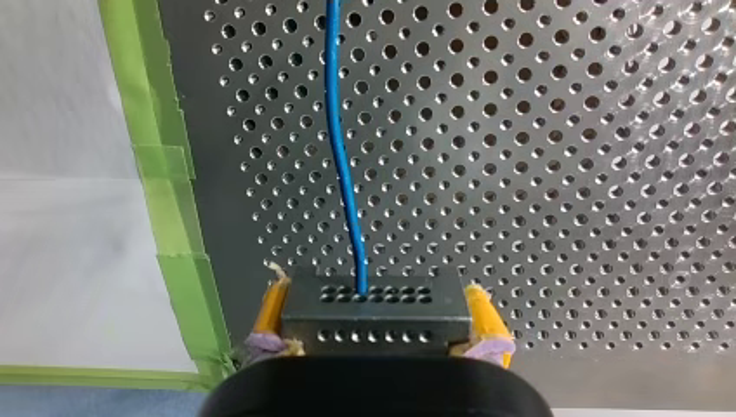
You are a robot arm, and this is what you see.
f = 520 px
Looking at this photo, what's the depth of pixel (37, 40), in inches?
around 14.0 in
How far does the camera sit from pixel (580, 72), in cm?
around 31.4 cm
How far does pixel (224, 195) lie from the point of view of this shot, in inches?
around 15.3 in
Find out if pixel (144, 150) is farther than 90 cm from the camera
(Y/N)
N
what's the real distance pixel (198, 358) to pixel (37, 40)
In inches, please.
around 11.1 in
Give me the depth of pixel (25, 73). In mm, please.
around 370 mm
